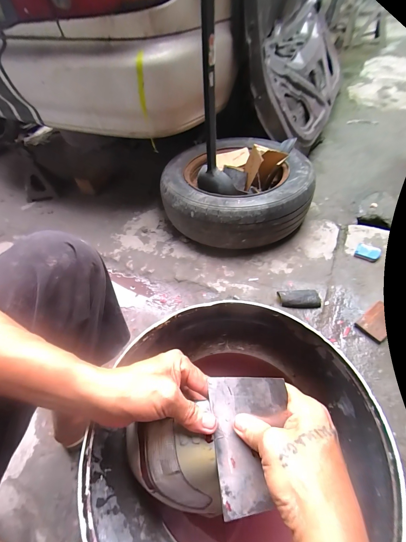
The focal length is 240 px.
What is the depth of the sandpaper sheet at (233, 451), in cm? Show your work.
Endpoints: (246, 377), (246, 517)
True size ≈ 14.4 cm
Size in the image = 517 - 377 = 140 px
Distance = focal length · true size / size in the image = 240 · 14.4 / 140 = 24.7 cm
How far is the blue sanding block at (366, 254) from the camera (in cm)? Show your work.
Endpoints: (356, 248), (380, 257)
True size ≈ 9.0 cm
Size in the image = √((380 - 356)² + (257 - 248)²) = 26 px
Distance = focal length · true size / size in the image = 240 · 9.0 / 26 = 83.1 cm
